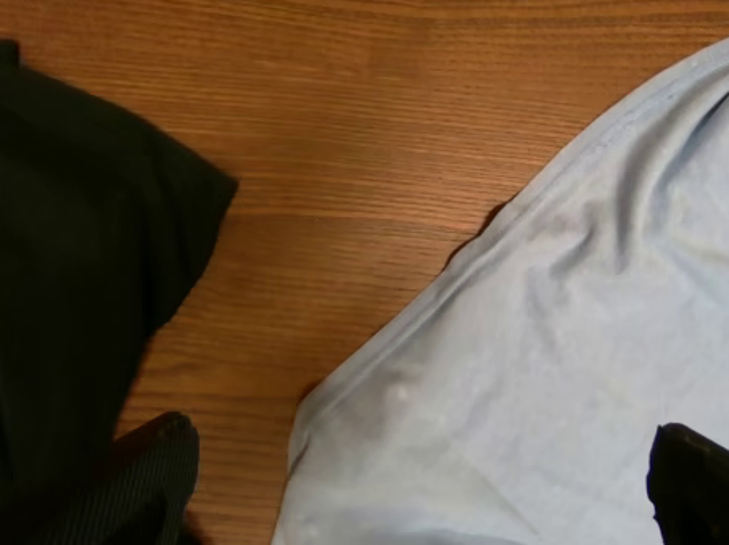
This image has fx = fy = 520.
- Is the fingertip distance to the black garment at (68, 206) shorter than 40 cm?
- Yes.
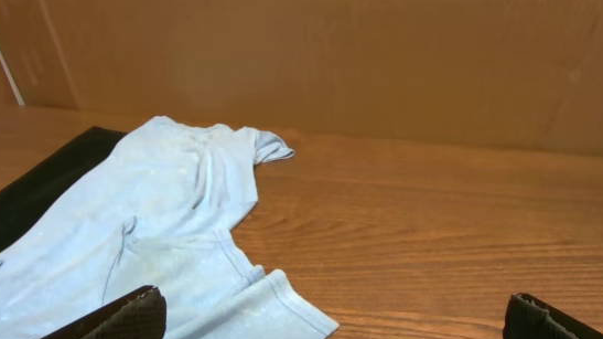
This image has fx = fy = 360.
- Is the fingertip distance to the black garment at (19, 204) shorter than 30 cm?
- No.
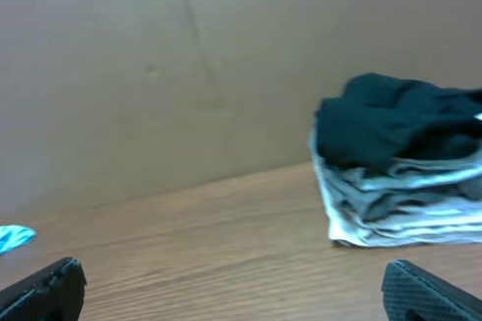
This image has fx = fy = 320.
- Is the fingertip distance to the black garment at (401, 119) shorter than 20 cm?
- No.
